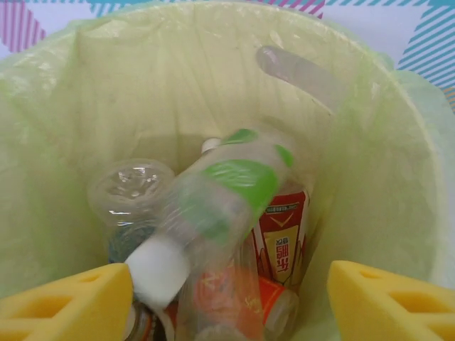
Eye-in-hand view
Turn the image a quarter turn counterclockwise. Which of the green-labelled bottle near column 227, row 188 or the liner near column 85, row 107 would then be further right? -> The green-labelled bottle
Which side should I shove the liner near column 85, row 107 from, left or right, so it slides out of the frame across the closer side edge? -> Right
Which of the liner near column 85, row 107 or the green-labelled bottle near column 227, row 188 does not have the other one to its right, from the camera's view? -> The green-labelled bottle
